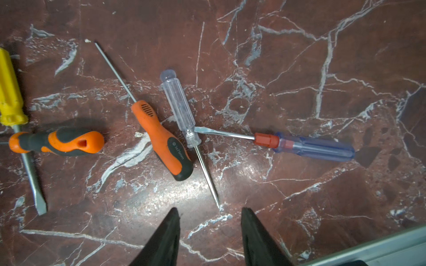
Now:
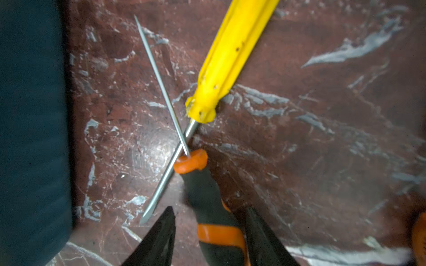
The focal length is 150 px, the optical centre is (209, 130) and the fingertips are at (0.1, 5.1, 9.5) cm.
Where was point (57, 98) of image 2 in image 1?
out of view
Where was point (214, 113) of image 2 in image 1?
[21, 117]
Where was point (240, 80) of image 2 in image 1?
[32, 96]
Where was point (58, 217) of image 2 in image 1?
out of view
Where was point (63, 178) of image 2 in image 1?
out of view
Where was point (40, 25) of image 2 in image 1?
out of view
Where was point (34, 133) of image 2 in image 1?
out of view
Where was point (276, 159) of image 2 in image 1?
[73, 123]
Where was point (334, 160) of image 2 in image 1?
[95, 107]
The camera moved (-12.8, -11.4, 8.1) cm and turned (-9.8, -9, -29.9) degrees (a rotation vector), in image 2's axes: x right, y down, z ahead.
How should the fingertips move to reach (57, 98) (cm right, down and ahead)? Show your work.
Match in image 1: out of view, so can't triangulate
Depth ~ 9.7 cm
Right of the camera ~ -9.9 cm
Down from the camera ~ -1.9 cm
Offset = (right, down, depth) - fingertips = (-9.9, -1.9, 9.7) - (0.1, 5.1, 9.5) = (-10.0, -7.0, 0.2) cm
Between the fingers? no
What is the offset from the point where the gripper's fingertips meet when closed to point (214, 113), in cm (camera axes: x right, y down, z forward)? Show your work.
Match in image 1: (21, 117)
Lens distortion: small
With the camera's turn undone = (21, 117) rotated by (9.8, 9, 29.9) degrees = (93, 15)
Disparity in x = 93 - 214 = -121 px
Pixels from centre = 93 - 209 = -116 px
Depth = (focal length * move right - pixels from centre * move ahead) / disparity = (150 * (-12.8) - (-116) * 8.1) / (-121) = (-1920 - (-939.6)) / (-121) = -980.4 / (-121) = 8.1 cm
Right of the camera = (x - centre x) * depth / focal length = (214 - 209) * 8.1 / 150 = 0.3 cm
Down from the camera = (y - centre y) * depth / focal length = (113 - 130) * 8.1 / 150 = -0.9 cm
Offset = (right, down, depth) - fingertips = (0.3, -0.9, 8.1) - (0.1, 5.1, 9.5) = (0.2, -6.0, -1.4) cm
Between the fingers? no
